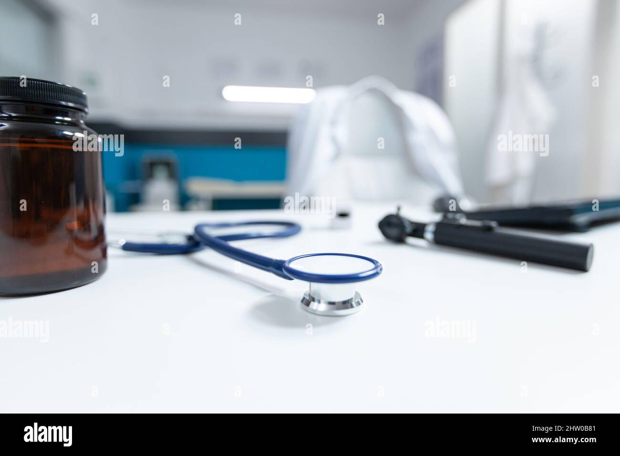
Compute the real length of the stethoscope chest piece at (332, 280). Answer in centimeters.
5 cm.
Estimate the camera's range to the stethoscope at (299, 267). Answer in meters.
0.22 m.
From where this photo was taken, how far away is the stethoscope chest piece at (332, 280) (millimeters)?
203 mm.
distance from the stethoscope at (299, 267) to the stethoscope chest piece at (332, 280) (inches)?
1 in.
